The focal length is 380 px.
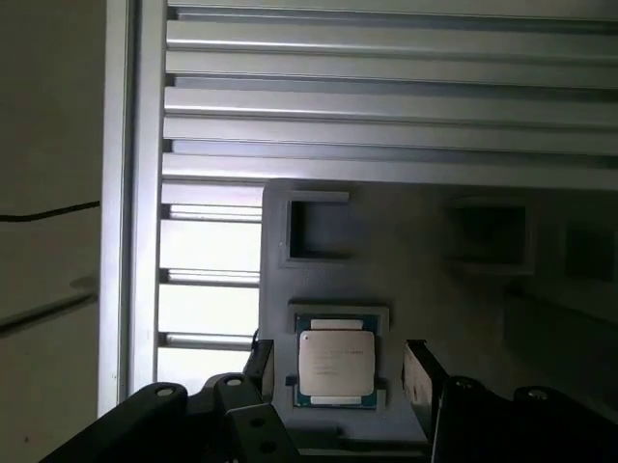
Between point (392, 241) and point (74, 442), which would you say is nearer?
point (74, 442)

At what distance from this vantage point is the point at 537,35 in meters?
0.225

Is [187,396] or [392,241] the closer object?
[187,396]

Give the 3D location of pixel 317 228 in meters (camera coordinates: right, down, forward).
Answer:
(0.004, -0.005, 0.225)

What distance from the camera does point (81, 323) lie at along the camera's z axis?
3.567 feet

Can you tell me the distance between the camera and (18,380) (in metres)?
1.099

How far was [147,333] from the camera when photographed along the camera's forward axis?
236 mm

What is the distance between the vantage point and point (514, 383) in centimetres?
22.7

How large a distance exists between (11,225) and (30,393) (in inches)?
19.37

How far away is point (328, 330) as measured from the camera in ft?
0.698

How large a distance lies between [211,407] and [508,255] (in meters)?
0.171

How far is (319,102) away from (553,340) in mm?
177

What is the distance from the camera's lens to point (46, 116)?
1056mm

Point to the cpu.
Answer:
[335, 365]

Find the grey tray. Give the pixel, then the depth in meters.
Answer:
(415,242), 0.225 meters

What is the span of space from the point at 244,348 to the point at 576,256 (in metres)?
0.207

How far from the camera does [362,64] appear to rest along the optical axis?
0.748 feet

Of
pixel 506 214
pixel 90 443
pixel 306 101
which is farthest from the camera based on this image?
pixel 306 101

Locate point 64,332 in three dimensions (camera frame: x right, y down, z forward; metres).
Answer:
(-0.708, 0.277, 1.089)
